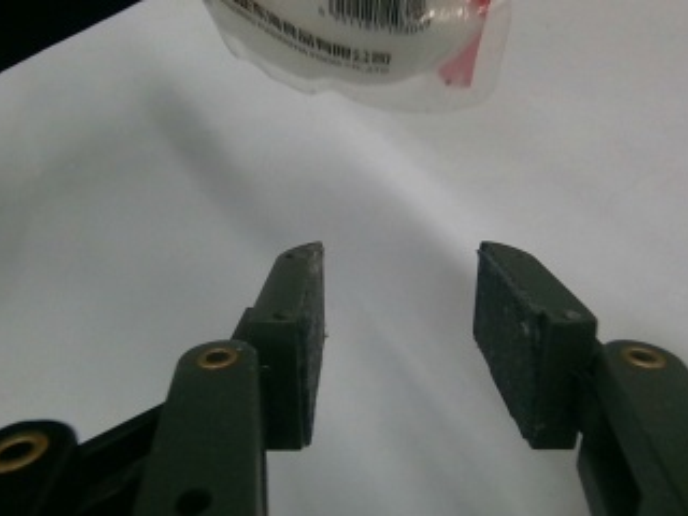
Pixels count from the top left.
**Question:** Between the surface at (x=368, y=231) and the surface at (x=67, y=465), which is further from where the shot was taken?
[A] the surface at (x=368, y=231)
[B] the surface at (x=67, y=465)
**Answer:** [A]

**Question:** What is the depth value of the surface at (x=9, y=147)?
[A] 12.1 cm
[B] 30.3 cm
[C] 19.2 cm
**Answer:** [B]

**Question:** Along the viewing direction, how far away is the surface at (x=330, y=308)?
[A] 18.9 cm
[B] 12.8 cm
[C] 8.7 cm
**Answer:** [A]

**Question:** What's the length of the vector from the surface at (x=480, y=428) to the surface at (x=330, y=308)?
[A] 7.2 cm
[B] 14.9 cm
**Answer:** [A]

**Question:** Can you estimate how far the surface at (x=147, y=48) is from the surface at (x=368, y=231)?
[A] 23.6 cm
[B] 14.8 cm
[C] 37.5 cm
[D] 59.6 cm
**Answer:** [A]

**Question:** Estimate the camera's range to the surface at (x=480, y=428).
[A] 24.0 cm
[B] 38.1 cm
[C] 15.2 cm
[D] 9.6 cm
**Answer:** [C]

